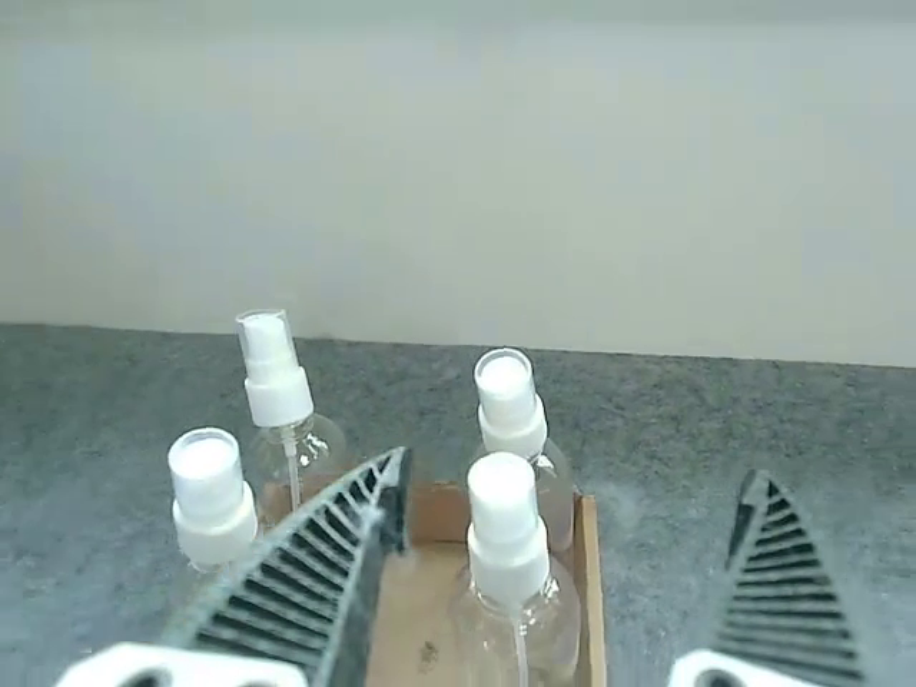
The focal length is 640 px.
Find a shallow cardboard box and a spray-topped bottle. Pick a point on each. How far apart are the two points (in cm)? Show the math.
Shallow cardboard box: pixel (411, 644), depth ≈ 27.8 cm
Spray-topped bottle: pixel (215, 515), depth ≈ 18.0 cm
Difference in the image plane ≈ 9.3 cm
Depth difference = 27.8 − 18.0 = 9.8 cm
Total distance = √(difference in the image plane² + depth difference²) = √(9.3² + 9.8²) = 13.5 cm
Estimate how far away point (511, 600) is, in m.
0.18
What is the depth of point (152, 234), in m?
0.43
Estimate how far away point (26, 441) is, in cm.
39.6
